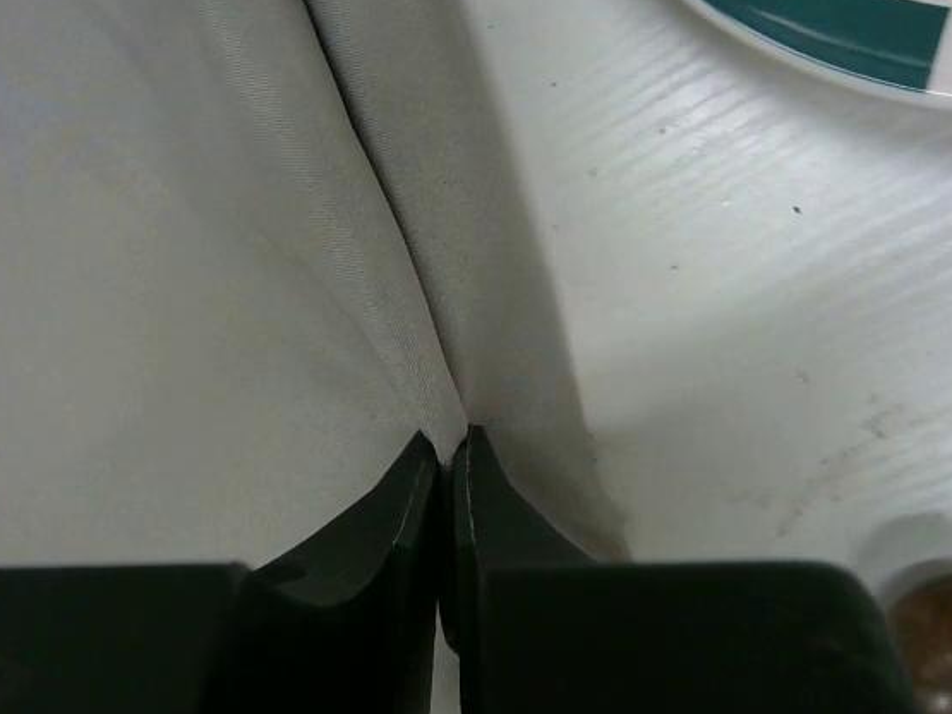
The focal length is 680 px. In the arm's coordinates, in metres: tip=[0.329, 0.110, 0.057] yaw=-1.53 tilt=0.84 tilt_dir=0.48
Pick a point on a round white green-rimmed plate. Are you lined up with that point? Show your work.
Round white green-rimmed plate: pixel (906, 18)
Going straight down, the gripper lands at: (491, 421)
Gap right in the image ≈ 0.082 m
Gap up in the image ≈ 0.080 m
Image right, in the arm's axes = (cos(yaw), sin(yaw)) = (cos(-1.53), sin(-1.53)) = (0.041, -0.999)
Image up, in the arm's axes = (-sin(yaw), cos(yaw)) = (0.999, 0.041)
Move = gap right · image right + gap up · image up = 0.082 · (0.041, -0.999) + 0.080 · (0.999, 0.041) = (0.083, -0.079) m
Target = tip + move = (0.329, 0.110) + (0.083, -0.079) = (0.412, 0.031) m
Length of the move = √(0.083² + (-0.079)²) = 0.115 m
Lined up (within 0.02 m)? 0.115 ≥ 0.02, so no
